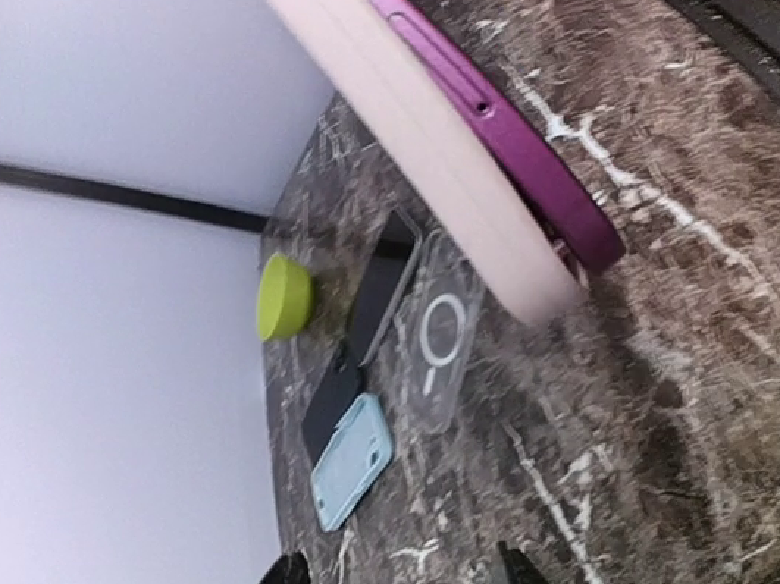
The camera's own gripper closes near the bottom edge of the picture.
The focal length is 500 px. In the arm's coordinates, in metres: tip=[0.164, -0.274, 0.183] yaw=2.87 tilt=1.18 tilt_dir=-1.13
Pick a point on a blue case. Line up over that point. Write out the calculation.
Blue case: at (360, 449)
Spot straight below the gripper: (731, 496)
Offset right in the picture ≈ -0.335 m
Offset up in the picture ≈ 0.053 m
Picture right, in the arm's axes = (cos(yaw), sin(yaw)) = (cos(2.87), sin(2.87)) = (-0.963, 0.268)
Picture up, in the arm's axes = (-sin(yaw), cos(yaw)) = (-0.268, -0.963)
Move = offset right × picture right + offset up × picture up = -0.335 × (-0.963, 0.268) + 0.053 × (-0.268, -0.963) = (0.308, -0.141) m
Target = tip + move = (0.164, -0.274) + (0.308, -0.141) = (0.472, -0.415) m
Distance to move = √(0.308² + (-0.141)²) = 0.339 m
Lined up already (within 0.02 m)? 0.339 ≥ 0.02, so no
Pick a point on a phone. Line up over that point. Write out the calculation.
Phone: at (392, 263)
Spot straight below the gripper: (731, 496)
Offset right in the picture ≈ -0.266 m
Offset up in the picture ≈ 0.216 m
Picture right, in the arm's axes = (cos(yaw), sin(yaw)) = (cos(2.87), sin(2.87)) = (-0.963, 0.268)
Picture up, in the arm's axes = (-sin(yaw), cos(yaw)) = (-0.268, -0.963)
Move = offset right × picture right + offset up × picture up = -0.266 × (-0.963, 0.268) + 0.216 × (-0.268, -0.963) = (0.198, -0.279) m
Target = tip + move = (0.164, -0.274) + (0.198, -0.279) = (0.362, -0.553) m
Distance to move = √(0.198² + (-0.279)²) = 0.342 m
Lined up already (within 0.02 m)? 0.342 ≥ 0.02, so no
